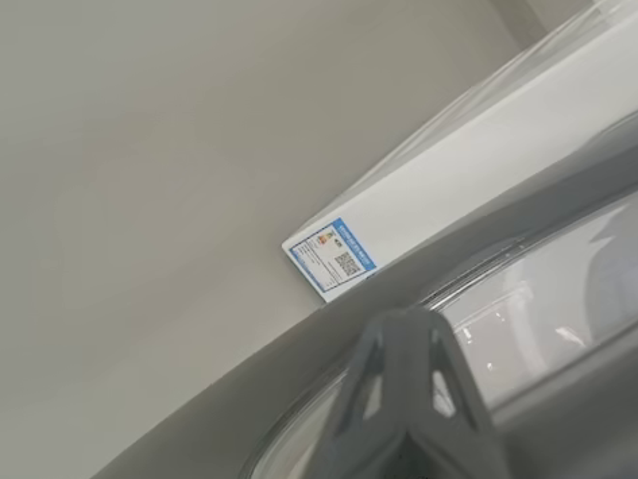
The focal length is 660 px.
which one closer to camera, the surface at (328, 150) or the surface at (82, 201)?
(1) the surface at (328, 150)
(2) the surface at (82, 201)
2
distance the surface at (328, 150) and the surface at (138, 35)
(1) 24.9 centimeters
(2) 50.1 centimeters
1
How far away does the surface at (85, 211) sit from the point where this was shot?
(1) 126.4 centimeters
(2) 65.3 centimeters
2
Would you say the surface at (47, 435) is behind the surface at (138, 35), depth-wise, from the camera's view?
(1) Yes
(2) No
2
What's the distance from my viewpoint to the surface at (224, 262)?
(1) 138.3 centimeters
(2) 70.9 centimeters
2
